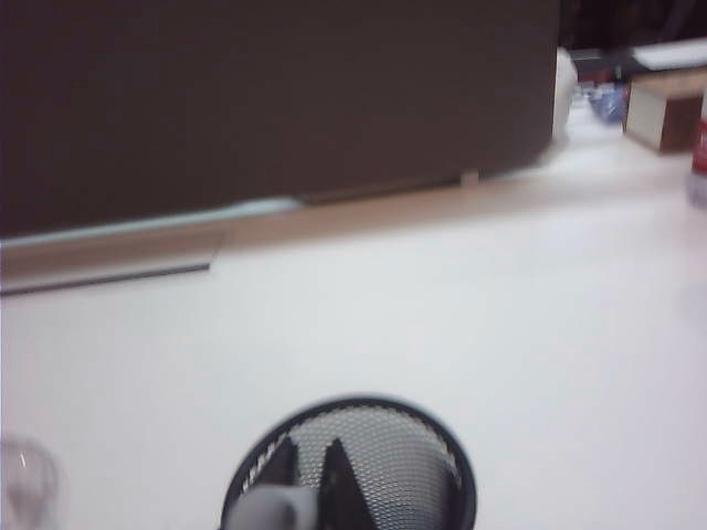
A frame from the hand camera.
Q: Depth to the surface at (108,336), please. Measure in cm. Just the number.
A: 46.2
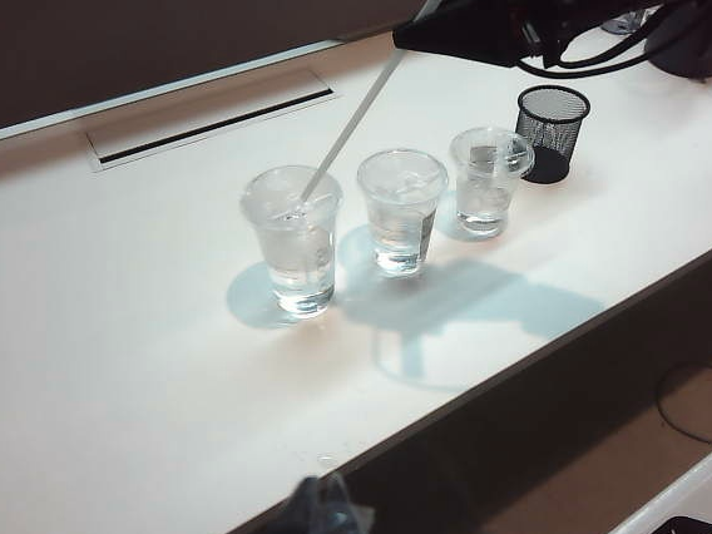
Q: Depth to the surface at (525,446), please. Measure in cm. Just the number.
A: 144.1
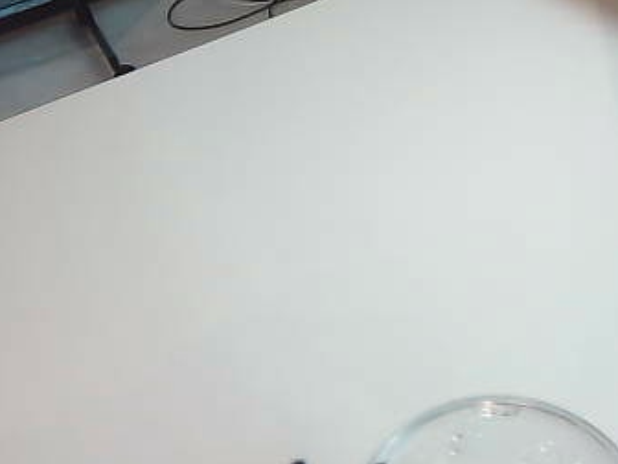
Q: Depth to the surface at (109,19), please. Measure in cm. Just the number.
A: 272.1
